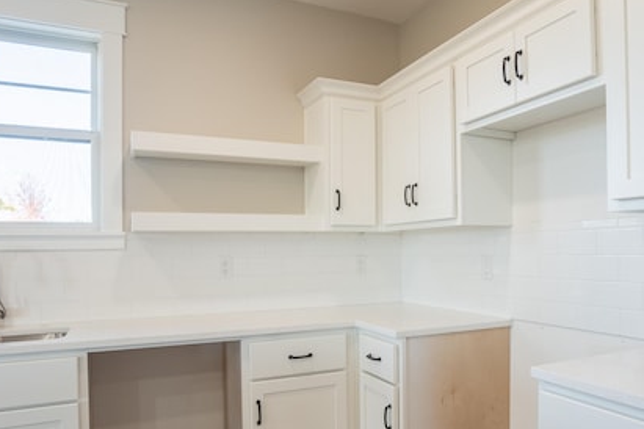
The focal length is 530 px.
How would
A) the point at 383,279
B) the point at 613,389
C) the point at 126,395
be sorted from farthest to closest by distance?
the point at 383,279, the point at 126,395, the point at 613,389

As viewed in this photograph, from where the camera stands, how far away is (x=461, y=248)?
2834 mm

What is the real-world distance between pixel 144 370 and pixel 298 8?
2.29 meters

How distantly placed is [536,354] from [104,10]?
276 cm

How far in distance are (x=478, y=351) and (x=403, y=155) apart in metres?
1.11

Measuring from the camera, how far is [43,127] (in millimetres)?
2883

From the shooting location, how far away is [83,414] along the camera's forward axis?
2194mm

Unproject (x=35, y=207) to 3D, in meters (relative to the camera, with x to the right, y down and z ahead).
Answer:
(-1.42, -0.02, 2.83)

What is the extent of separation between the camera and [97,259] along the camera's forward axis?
2.83 m

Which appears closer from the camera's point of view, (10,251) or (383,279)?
(10,251)

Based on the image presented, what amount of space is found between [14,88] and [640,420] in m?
3.08

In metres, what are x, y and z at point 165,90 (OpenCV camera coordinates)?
(-0.84, -0.67, 3.04)

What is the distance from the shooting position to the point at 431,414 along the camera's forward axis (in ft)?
7.34

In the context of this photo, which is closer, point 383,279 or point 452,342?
point 452,342

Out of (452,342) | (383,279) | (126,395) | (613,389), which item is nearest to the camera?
(613,389)

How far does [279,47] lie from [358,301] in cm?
163

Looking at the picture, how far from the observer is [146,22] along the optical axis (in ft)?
9.94

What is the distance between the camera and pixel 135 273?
9.49 ft

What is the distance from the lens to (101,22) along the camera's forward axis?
2932 mm

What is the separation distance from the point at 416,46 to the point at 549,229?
5.56 ft

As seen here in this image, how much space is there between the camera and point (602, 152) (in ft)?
6.63

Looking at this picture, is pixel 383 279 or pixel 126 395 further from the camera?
pixel 383 279

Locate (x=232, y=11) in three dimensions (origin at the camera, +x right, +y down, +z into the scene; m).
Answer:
(-0.50, -1.16, 3.21)
